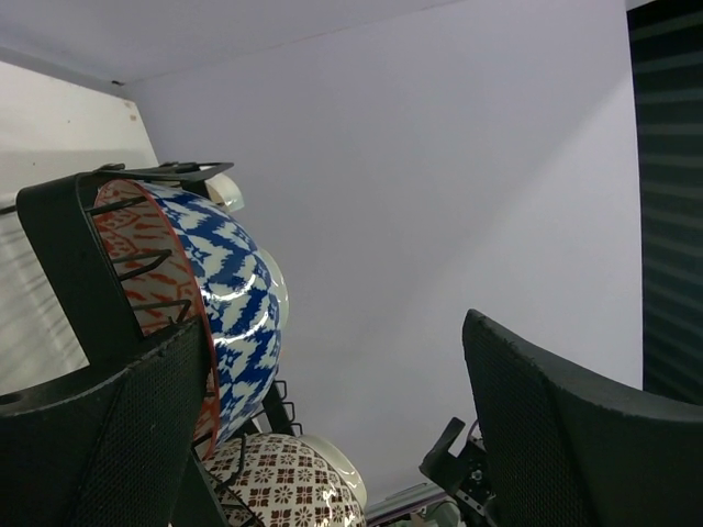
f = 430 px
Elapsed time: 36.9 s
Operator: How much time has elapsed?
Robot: 36.9 seconds have elapsed.
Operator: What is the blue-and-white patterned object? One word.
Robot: Bowl
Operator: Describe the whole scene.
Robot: Patterned bowls sit on their sides in a black wire dish rack, one blue and white with an orange-red inside and another with a brown pattern. Two dark gripper fingers reach in from the bottom of the view. A plain pale wall fills much of the background, with a dark striped area at the right.
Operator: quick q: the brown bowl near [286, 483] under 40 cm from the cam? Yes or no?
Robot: yes
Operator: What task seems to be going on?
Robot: Handling dishes in a rack
